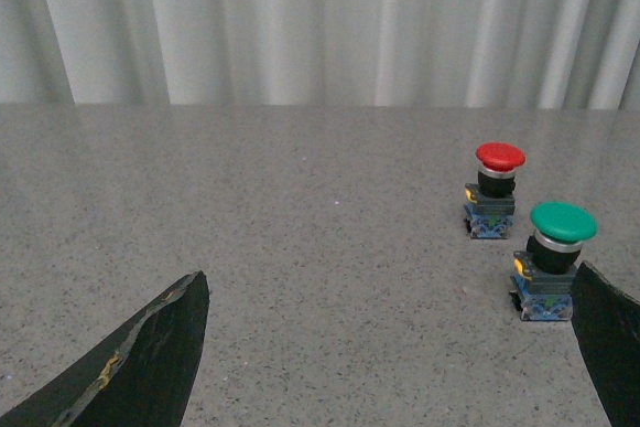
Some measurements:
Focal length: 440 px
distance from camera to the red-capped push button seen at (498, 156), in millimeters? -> Estimated at 339 mm.
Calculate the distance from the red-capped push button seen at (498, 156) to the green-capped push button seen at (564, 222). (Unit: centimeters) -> Looks like 9.2 cm.
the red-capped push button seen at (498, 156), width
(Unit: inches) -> Probably around 1.4 in.
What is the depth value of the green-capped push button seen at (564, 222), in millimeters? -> About 259 mm from the camera.
